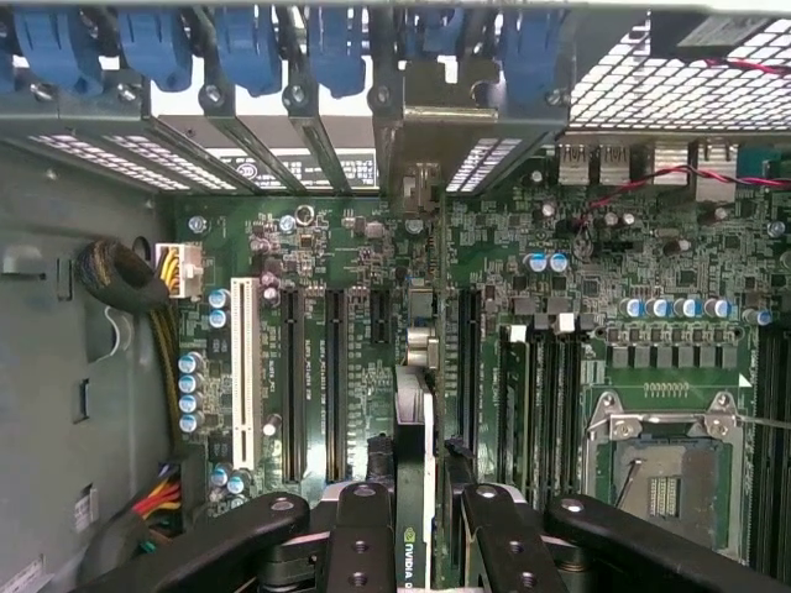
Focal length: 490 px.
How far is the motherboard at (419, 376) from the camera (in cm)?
22.9
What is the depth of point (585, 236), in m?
0.23
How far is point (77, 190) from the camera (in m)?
0.16
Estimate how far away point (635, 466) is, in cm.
22.7
